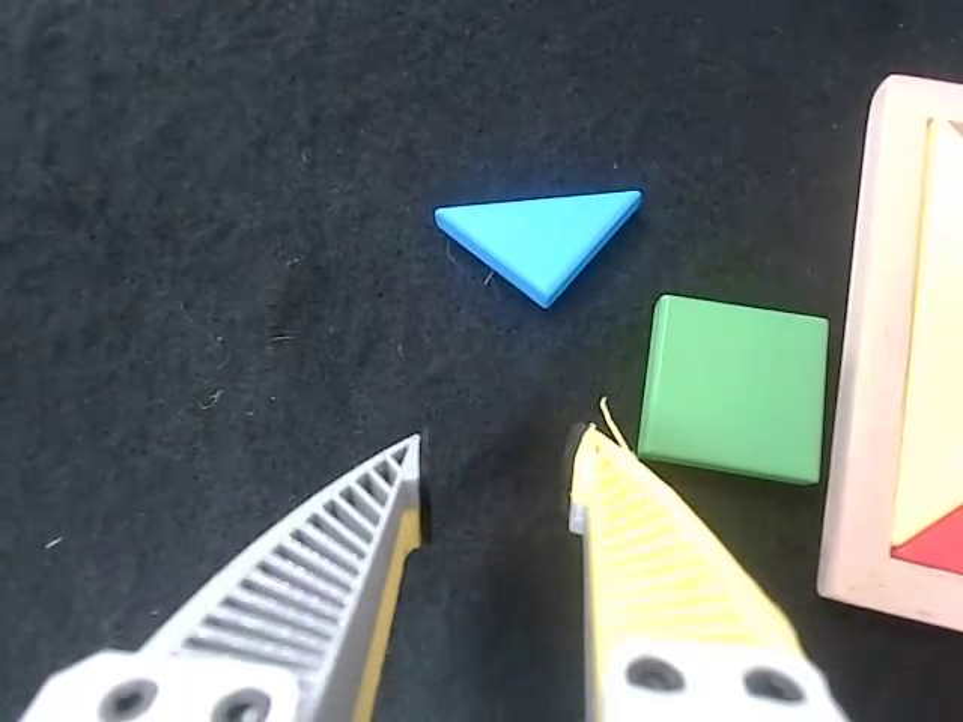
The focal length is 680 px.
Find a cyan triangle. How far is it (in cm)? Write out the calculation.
Pixel: (542, 238)
Edge pixels: (537, 199), (546, 307)
Size in pixels = √((546 − 537)² + (307 − 199)²) = 108 px
True size ≈ 2.6 cm
Depth = focal length × true size / size in pixels = 680 × 2.6 / 108 = 16.4 cm
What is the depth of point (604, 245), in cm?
16.2
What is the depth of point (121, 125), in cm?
18.2
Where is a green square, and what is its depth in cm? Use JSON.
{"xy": [739, 390], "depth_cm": 14.1}
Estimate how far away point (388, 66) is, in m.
0.180
